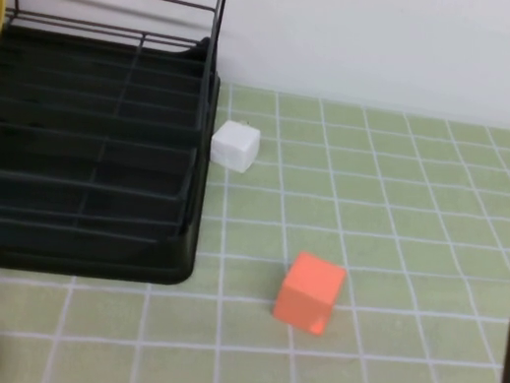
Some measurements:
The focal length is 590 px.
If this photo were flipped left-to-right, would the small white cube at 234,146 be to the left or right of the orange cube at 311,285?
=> Right.
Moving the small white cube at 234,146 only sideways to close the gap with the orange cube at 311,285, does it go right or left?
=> Right.
